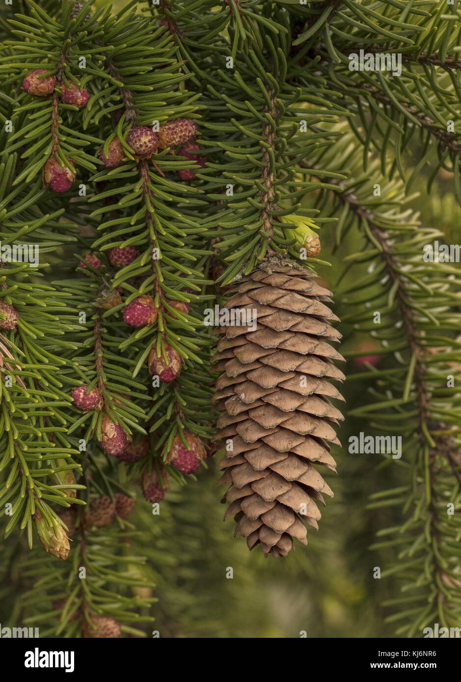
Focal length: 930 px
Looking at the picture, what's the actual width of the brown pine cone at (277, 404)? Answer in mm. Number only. 45
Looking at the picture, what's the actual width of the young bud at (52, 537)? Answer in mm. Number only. 9
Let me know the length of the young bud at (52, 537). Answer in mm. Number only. 19
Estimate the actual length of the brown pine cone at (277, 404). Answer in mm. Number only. 104
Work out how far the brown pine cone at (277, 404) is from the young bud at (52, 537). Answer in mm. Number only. 89
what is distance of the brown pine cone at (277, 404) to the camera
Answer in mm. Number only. 325
